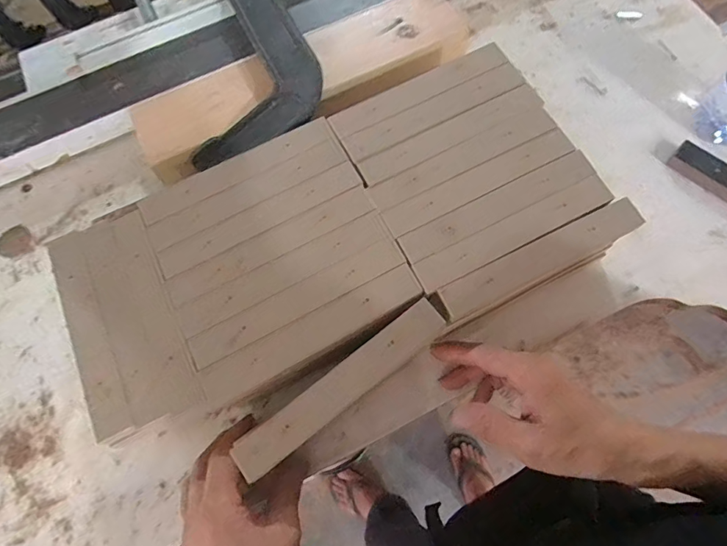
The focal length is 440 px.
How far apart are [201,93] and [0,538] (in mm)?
437

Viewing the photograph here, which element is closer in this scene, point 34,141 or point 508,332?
point 508,332

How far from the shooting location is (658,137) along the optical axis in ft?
1.455

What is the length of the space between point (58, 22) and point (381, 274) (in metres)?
0.967

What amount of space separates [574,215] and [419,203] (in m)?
0.126

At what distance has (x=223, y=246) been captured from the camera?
0.371 meters

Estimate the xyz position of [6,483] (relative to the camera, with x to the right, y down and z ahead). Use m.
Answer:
(-0.304, 0.180, 0.404)

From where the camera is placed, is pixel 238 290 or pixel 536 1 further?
pixel 536 1

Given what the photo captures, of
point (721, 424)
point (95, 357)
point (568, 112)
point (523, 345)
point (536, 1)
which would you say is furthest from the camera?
point (721, 424)

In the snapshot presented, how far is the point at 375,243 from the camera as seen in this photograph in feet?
1.170

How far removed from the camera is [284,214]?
0.374 meters

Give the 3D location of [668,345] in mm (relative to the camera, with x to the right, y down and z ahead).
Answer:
(993, 236, 1371)

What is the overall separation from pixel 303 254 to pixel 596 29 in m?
0.438

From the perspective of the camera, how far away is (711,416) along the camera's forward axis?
1.295 metres

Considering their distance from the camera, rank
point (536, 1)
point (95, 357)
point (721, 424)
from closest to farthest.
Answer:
point (95, 357)
point (536, 1)
point (721, 424)

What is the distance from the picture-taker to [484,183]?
0.365 m

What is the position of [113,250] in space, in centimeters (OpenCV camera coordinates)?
(-20.4, -1.8, 38.1)

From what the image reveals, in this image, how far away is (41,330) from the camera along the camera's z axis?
45.0cm

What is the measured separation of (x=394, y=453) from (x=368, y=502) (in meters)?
0.152

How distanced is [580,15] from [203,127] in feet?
1.487

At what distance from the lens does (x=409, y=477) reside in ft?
4.280

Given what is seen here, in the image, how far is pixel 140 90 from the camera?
49.2 cm

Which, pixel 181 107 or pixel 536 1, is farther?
pixel 536 1
